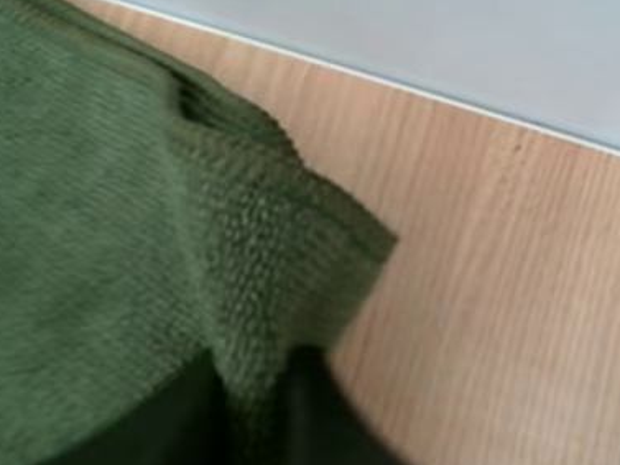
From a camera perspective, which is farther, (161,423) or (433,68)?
(433,68)

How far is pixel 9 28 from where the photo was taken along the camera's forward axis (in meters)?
0.177

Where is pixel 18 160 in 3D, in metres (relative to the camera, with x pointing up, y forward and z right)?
(0.019, 0.169, -0.076)

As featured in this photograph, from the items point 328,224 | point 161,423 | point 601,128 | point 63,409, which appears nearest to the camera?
point 161,423

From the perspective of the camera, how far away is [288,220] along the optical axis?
0.363 feet

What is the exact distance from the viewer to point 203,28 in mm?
190

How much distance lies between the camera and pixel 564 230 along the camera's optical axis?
0.174m

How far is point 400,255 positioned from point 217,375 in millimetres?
84

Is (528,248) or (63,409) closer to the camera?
(63,409)

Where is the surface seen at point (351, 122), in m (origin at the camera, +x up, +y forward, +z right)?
(0.032, 0.183, 0.012)

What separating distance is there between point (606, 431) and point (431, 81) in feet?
0.343

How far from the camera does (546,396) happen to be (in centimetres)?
16.5

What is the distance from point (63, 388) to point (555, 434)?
4.78 inches

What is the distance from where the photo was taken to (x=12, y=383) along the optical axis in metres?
0.153

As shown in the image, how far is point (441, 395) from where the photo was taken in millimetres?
165

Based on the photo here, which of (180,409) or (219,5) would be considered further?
(219,5)

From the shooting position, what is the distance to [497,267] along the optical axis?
17.2 cm

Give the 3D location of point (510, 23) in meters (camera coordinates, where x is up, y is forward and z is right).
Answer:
(0.050, 0.149, 0.048)

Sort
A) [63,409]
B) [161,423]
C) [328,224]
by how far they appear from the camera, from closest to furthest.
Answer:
[161,423] → [328,224] → [63,409]

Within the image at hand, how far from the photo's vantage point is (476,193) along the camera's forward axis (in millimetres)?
177

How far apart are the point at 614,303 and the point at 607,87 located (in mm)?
58
